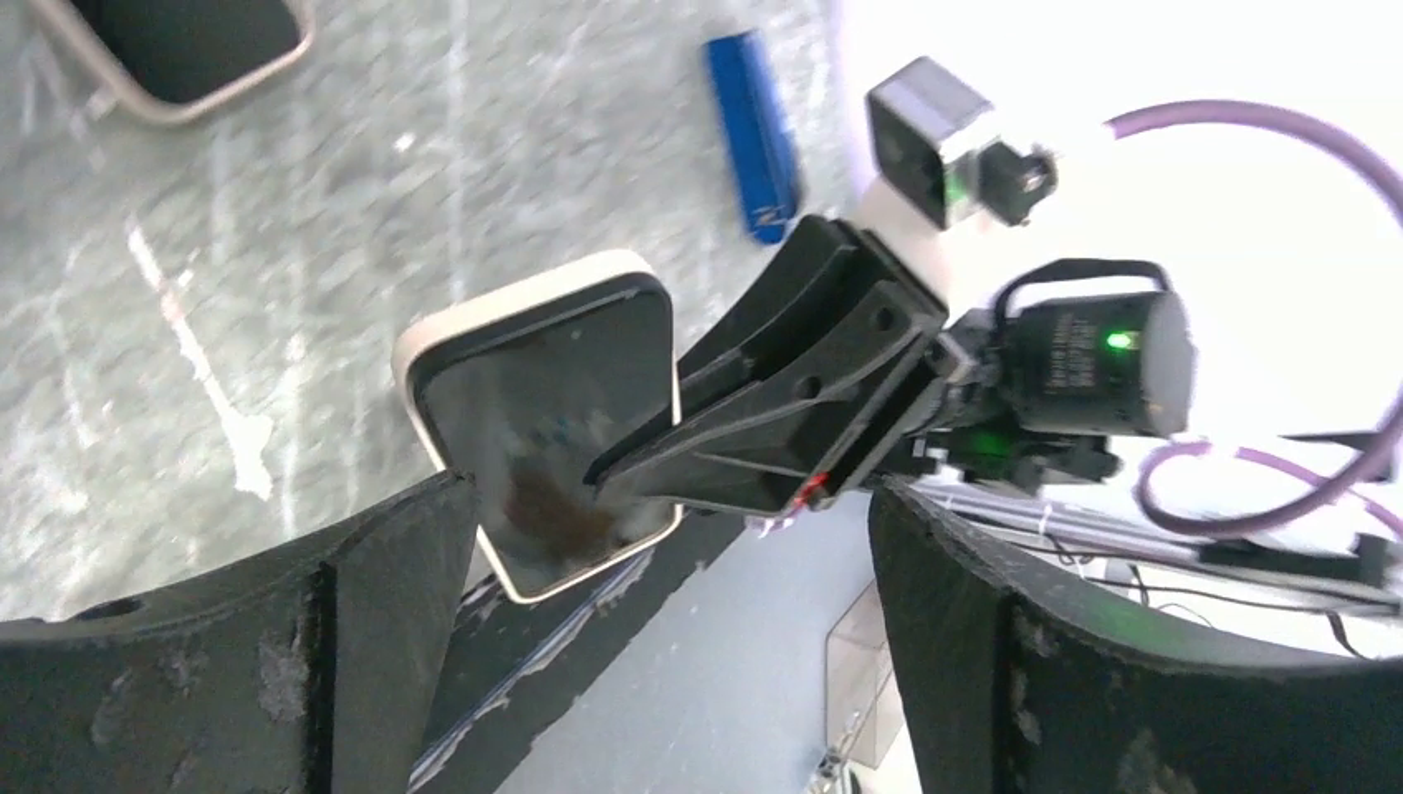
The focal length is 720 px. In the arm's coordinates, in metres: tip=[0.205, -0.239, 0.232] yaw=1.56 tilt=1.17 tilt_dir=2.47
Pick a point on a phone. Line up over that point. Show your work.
Phone: at (538, 368)
Where the gripper would land: (211, 417)
Error right in the image ≈ 0.011 m
Error up in the image ≈ 0.023 m
Image right, in the arm's axes = (cos(yaw), sin(yaw)) = (cos(1.56), sin(1.56)) = (0.011, 1.000)
Image up, in the arm's axes = (-sin(yaw), cos(yaw)) = (-1.000, 0.011)
Move = error right × image right + error up × image up = 0.011 × (0.011, 1.000) + 0.023 × (-1.000, 0.011) = (-0.023, 0.011) m
New position = tip + move = (0.205, -0.239) + (-0.023, 0.011) = (0.182, -0.228) m
Length of the move = √((-0.023)² + 0.011²) = 0.025 m
Lined up before moving (within 0.02 m)? 0.025 ≥ 0.02, so no
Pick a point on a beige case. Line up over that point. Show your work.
Beige case: at (158, 108)
Where the gripper would land: (211, 417)
Error right in the image ≈ -0.018 m
Error up in the image ≈ 0.109 m
Image right, in the arm's axes = (cos(yaw), sin(yaw)) = (cos(1.56), sin(1.56)) = (0.011, 1.000)
Image up, in the arm's axes = (-sin(yaw), cos(yaw)) = (-1.000, 0.011)
Move = error right × image right + error up × image up = -0.018 × (0.011, 1.000) + 0.109 × (-1.000, 0.011) = (-0.109, -0.017) m
New position = tip + move = (0.205, -0.239) + (-0.109, -0.017) = (0.096, -0.256) m
Length of the move = √((-0.109)² + (-0.017)²) = 0.110 m
Lined up before moving (within 0.02 m)? 0.110 ≥ 0.02, so no
